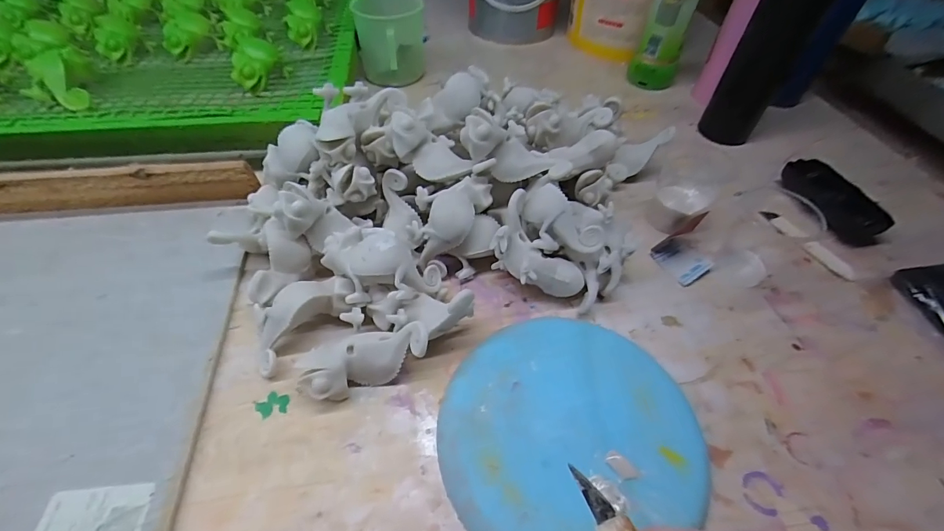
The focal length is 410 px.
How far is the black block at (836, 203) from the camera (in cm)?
45.0
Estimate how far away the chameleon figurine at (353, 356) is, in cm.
30.8
